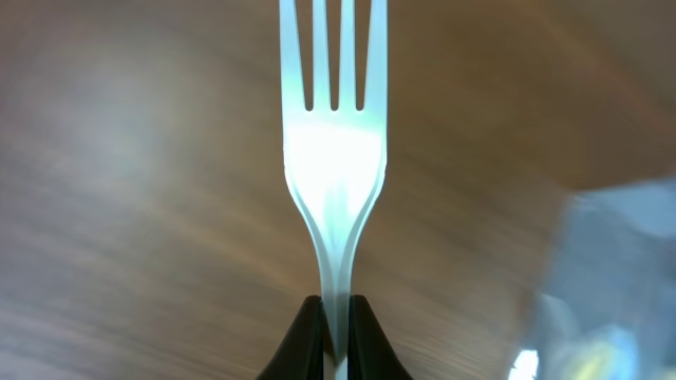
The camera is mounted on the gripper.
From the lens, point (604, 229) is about 34.5 cm away.
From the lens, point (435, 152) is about 29.6 cm away.
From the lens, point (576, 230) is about 33.5 cm away.
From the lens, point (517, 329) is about 30.4 cm away.
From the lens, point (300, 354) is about 6.2 cm away.
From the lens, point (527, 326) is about 30.7 cm away.
